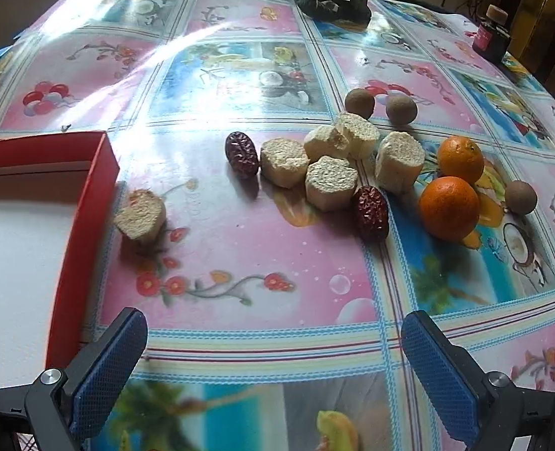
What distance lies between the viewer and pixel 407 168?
0.153m

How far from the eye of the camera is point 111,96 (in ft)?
0.694

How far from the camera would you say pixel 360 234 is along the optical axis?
155 millimetres

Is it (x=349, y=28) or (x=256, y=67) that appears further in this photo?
(x=349, y=28)

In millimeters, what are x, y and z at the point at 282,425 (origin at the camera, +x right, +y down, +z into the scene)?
(2, 78, 103)

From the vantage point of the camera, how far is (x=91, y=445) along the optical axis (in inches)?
3.42

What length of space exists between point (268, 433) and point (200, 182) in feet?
0.422

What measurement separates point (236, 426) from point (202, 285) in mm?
63

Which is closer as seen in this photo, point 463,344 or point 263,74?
point 463,344

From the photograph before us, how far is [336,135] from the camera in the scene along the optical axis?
16.3cm

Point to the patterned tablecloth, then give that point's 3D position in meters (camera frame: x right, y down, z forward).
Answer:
[257, 223], at (-0.010, -0.001, 0.154)

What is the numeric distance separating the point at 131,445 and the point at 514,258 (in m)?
0.232

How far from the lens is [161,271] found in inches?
5.34

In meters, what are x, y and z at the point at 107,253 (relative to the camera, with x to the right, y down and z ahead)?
(-0.085, 0.014, 0.138)

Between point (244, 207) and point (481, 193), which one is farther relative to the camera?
point (481, 193)

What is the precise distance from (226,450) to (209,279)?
0.075 m

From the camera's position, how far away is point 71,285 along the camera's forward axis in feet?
0.353

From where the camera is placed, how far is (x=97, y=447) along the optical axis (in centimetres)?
8.7

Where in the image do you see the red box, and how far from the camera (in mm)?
(93, 213), 130 mm
